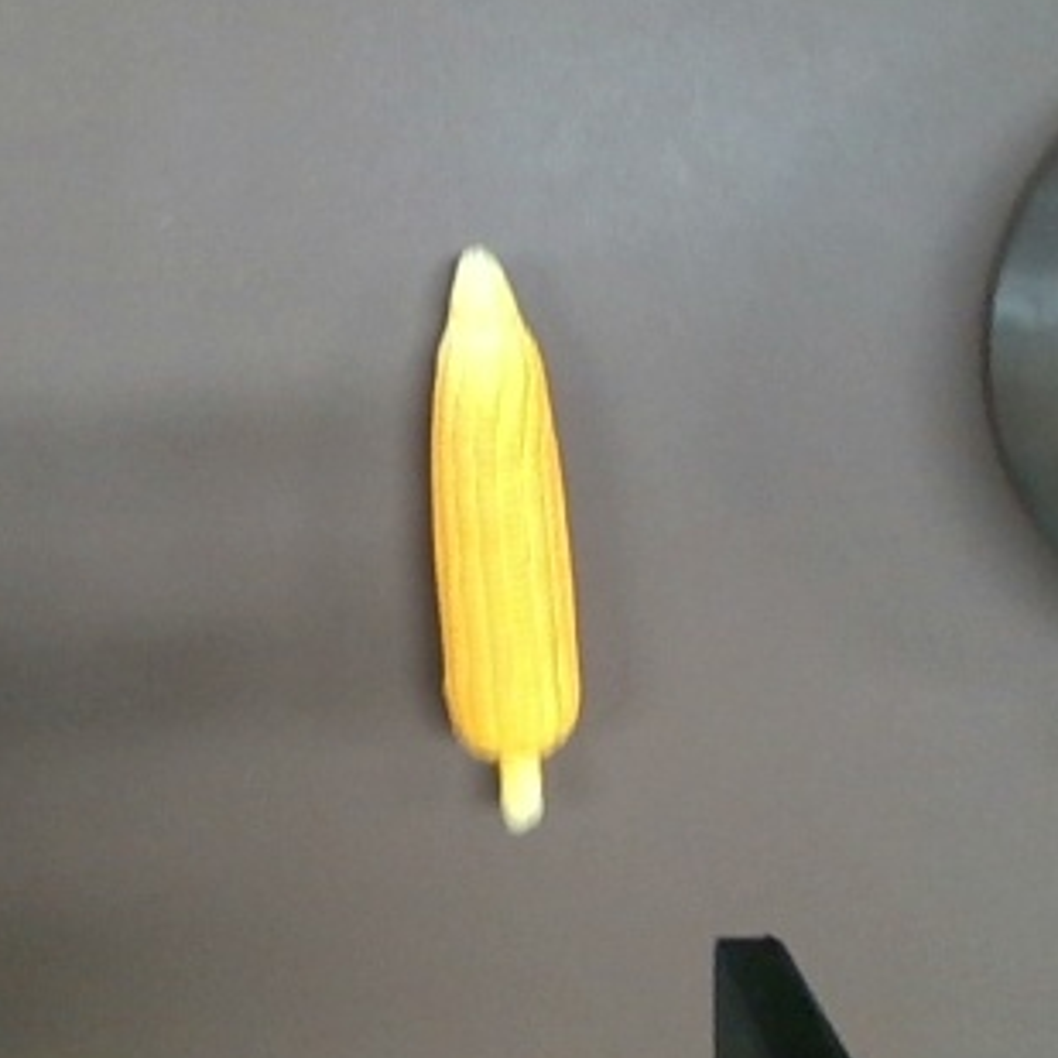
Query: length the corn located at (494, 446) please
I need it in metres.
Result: Looks like 0.213 metres.
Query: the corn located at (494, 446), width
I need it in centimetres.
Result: I'd estimate 4.6 centimetres.
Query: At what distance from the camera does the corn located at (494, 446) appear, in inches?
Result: About 18.0 inches.
